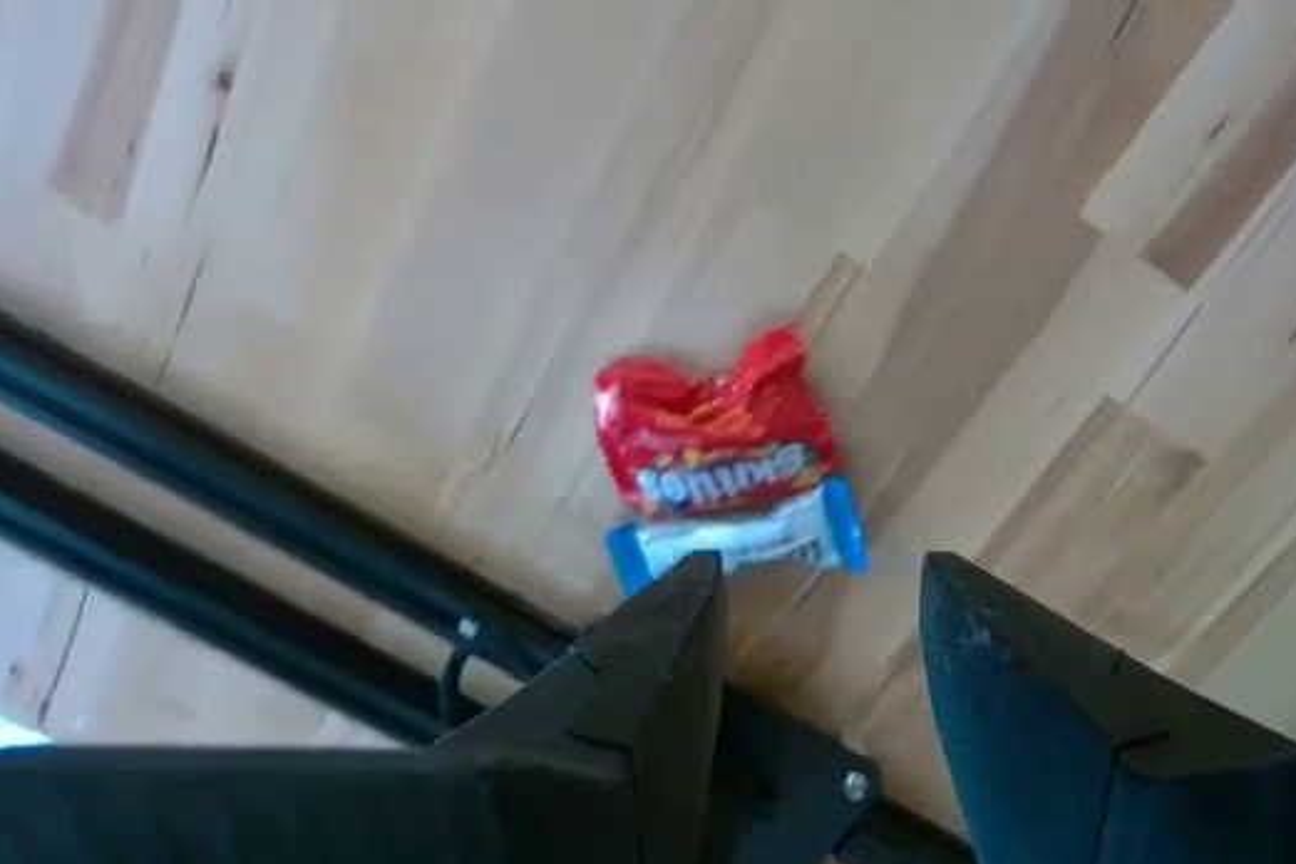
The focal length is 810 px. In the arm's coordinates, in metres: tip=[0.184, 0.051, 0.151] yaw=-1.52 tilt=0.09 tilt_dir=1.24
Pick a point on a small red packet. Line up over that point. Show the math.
Small red packet: pixel (708, 458)
Going straight down, the gripper lands at: (834, 355)
Error right in the picture: about -0.040 m
Error up in the picture: about -0.029 m
Picture right, in the arm's axes = (cos(yaw), sin(yaw)) = (cos(-1.52), sin(-1.52)) = (0.051, -0.999)
Picture up, in the arm's axes = (-sin(yaw), cos(yaw)) = (0.999, 0.051)
Move = error right * picture right + error up * picture up = -0.040 * (0.051, -0.999) + (-0.029) * (0.999, 0.051) = (-0.031, 0.038) m
Target = tip + move = (0.184, 0.051) + (-0.031, 0.038) = (0.153, 0.089) m
Length of the move = sqrt((-0.031)^2 + 0.038^2) = 0.049 m
Lined up already (within 0.02 m)? 0.049 >= 0.02, so no
